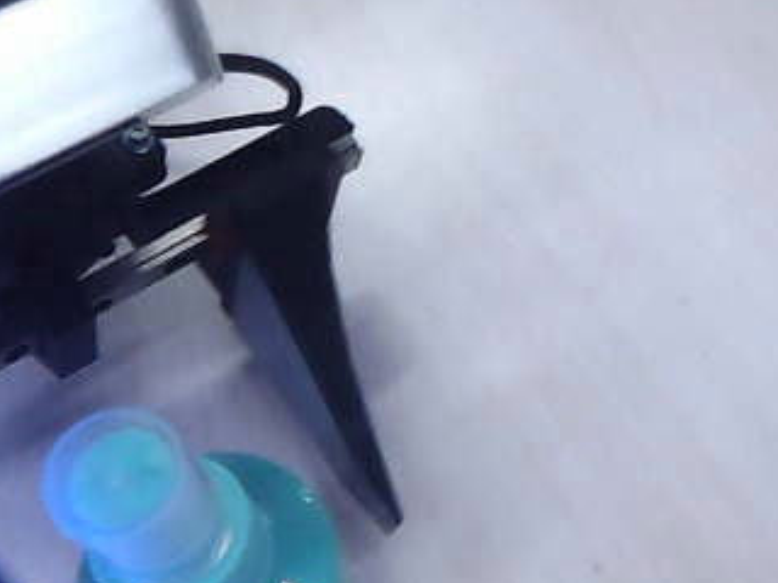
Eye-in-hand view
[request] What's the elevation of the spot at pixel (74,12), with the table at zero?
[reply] 16.2 cm.
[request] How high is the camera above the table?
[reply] 26.5 cm.
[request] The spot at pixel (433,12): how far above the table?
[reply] 0.0 cm.
